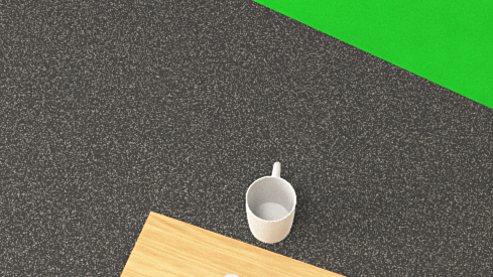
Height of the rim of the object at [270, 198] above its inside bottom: 3.2 inches
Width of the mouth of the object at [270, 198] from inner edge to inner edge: 2.7 inches
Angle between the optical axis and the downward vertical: 30 degrees
